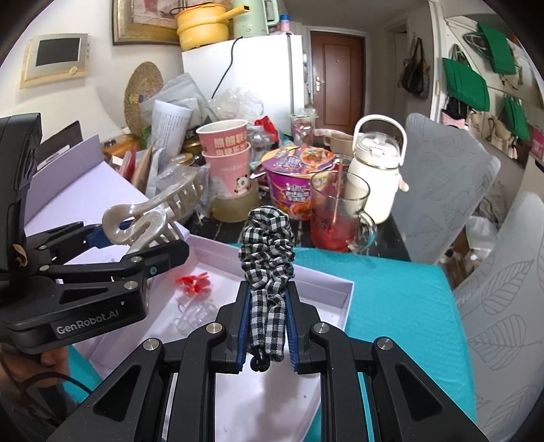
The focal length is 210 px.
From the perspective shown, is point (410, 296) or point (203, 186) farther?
point (203, 186)

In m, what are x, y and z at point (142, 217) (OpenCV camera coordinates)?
(-0.092, -0.011, 0.136)

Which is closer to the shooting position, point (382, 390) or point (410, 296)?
point (382, 390)

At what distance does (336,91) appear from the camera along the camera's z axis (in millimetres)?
2828

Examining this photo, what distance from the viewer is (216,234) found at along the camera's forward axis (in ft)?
1.24

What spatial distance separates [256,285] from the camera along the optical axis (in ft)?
0.35

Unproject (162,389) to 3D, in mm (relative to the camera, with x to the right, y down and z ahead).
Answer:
(-38, 56, 52)

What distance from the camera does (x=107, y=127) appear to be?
38.2 cm

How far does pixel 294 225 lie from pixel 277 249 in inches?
10.56

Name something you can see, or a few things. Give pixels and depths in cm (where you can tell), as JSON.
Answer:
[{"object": "checked scrunchie", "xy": [267, 251], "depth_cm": 12.0}, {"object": "teal mat", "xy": [401, 299], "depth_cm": 22.8}, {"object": "glass mug", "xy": [340, 217]}, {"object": "red clip", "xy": [191, 282], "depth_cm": 25.2}]

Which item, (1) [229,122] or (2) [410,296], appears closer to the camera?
(2) [410,296]

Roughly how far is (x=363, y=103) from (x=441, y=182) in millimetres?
3327

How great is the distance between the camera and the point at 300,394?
6.49 inches

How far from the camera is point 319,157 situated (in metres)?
0.36

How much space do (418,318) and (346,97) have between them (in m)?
3.76

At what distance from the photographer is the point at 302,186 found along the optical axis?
33.2 centimetres

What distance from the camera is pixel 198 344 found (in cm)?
6.6
